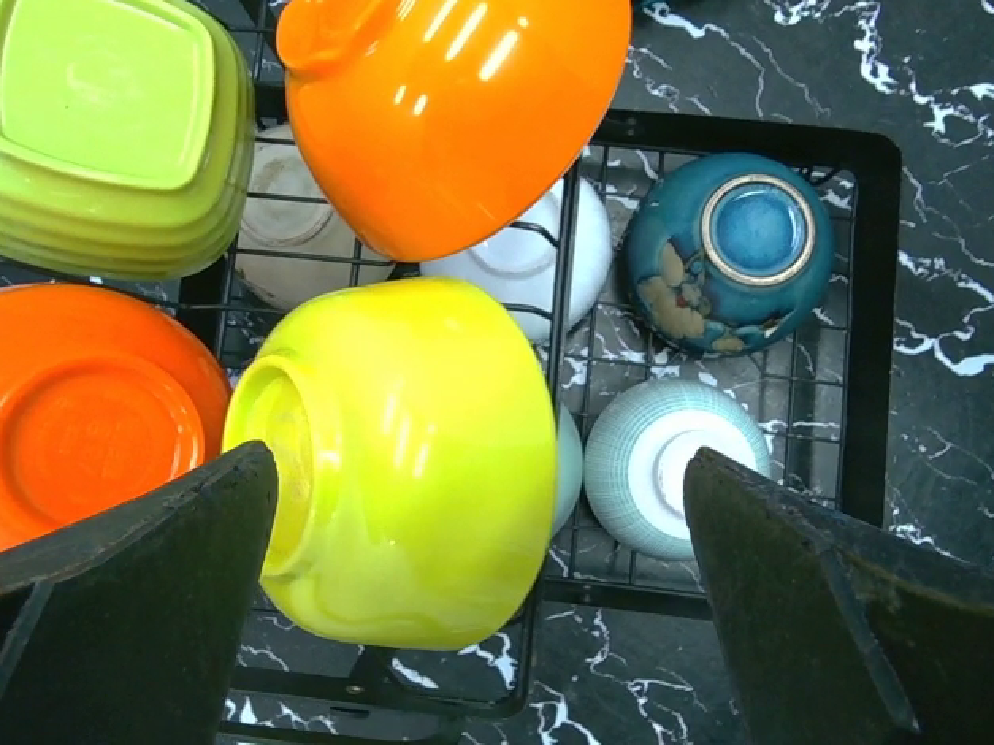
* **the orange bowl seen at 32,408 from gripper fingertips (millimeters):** 115
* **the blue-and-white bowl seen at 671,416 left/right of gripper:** right
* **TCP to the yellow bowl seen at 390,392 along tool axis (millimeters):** 18
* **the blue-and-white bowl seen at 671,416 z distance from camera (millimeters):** 380
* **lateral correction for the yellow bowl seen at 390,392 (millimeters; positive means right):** -21
